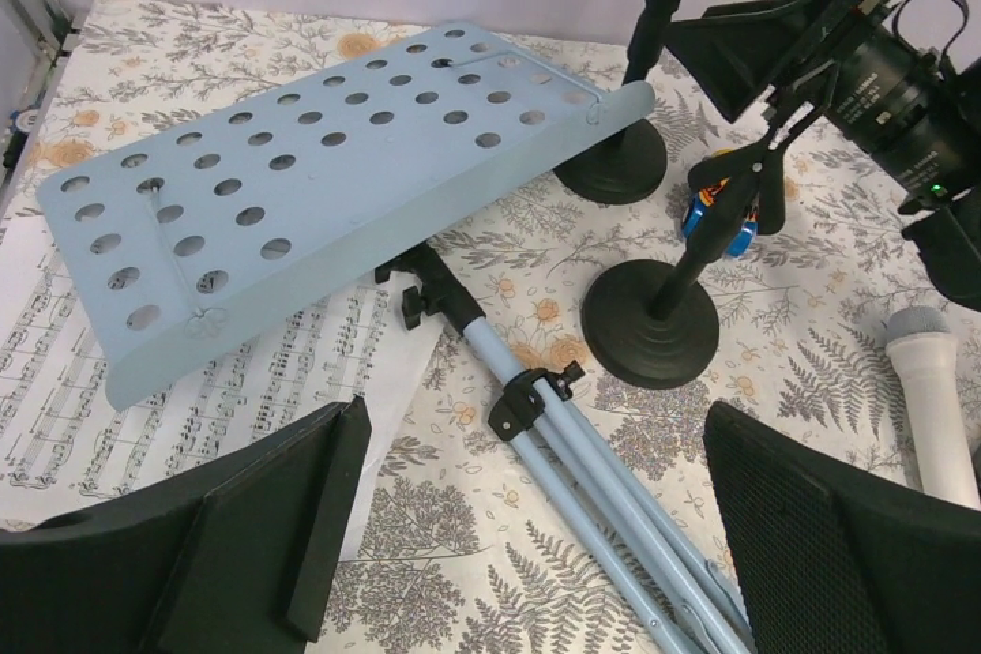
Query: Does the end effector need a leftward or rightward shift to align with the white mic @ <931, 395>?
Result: right
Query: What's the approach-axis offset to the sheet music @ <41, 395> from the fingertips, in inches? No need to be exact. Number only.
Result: 5
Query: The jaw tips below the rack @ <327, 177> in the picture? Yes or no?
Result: Yes.
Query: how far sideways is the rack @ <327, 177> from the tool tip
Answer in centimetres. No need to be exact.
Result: left by 15
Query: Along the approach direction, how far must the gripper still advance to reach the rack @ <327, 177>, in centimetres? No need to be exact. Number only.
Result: 27
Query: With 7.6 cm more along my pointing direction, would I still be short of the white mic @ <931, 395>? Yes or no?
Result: Yes.
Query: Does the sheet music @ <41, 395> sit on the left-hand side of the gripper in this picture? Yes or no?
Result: Yes.
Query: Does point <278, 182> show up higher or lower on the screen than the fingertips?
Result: Higher.
